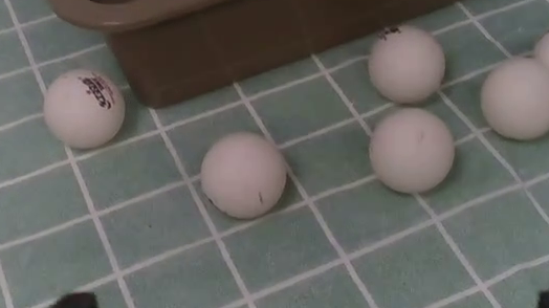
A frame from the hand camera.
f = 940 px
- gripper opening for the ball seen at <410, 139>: 3.9 cm
